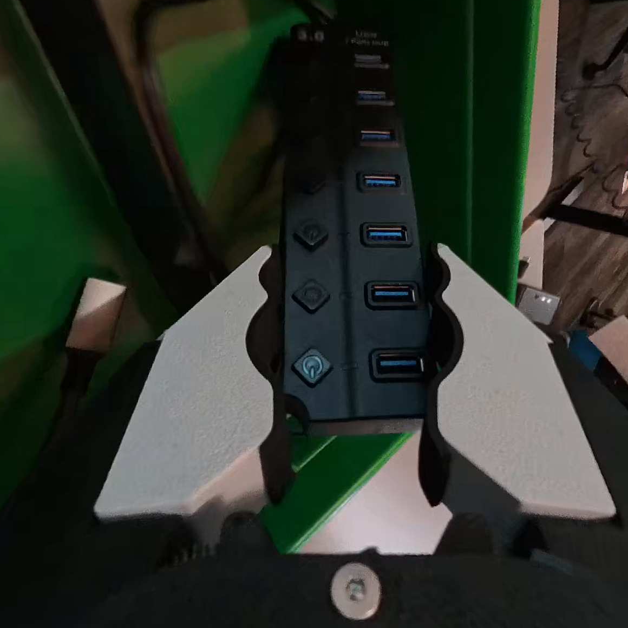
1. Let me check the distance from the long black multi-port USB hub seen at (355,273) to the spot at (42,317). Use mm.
134 mm
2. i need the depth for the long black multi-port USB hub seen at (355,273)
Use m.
0.137 m
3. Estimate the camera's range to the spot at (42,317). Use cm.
19.0 cm
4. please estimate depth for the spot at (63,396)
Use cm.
19.1 cm
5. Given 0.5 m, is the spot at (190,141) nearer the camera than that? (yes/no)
yes
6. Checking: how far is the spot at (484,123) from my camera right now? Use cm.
18.3 cm
